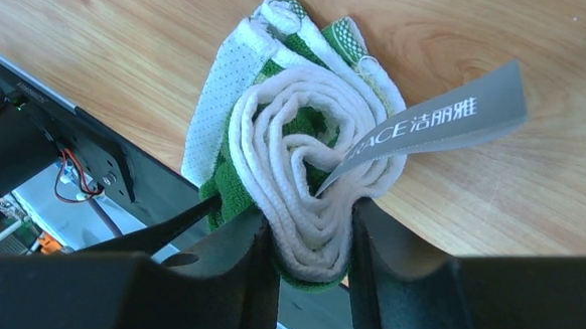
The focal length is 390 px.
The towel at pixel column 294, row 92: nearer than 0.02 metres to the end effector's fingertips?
nope

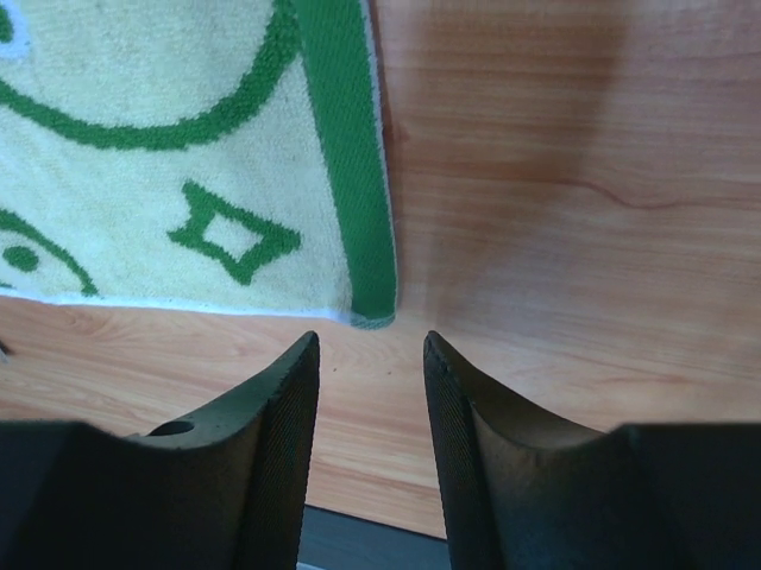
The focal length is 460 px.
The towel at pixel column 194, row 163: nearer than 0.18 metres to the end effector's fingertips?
yep

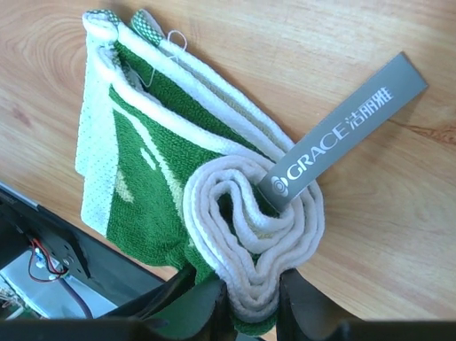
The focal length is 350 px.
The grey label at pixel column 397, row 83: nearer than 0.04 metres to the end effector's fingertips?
nope

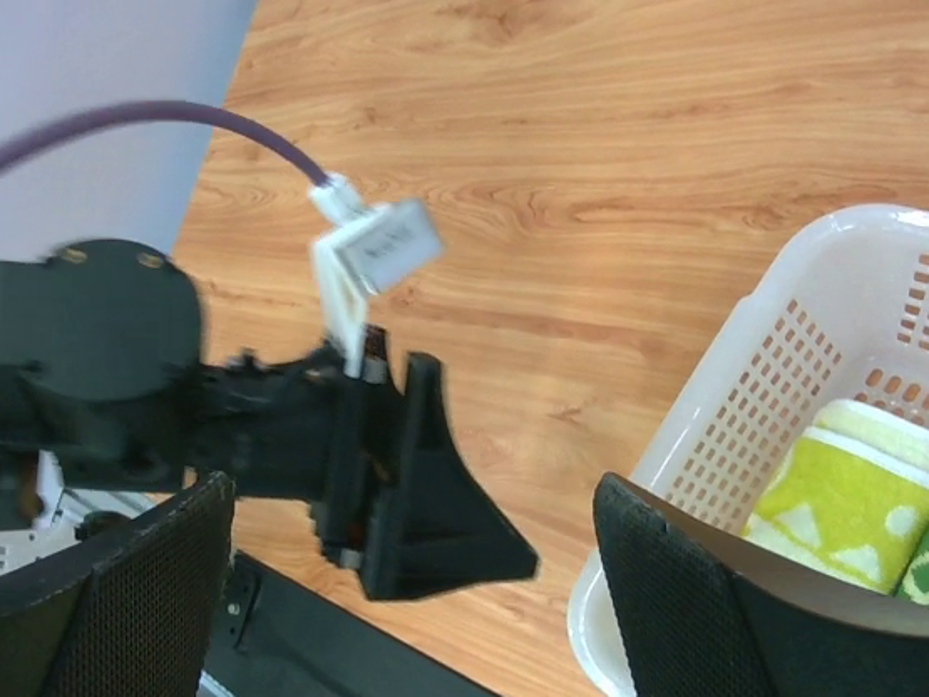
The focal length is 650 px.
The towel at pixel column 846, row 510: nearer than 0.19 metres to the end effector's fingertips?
nope

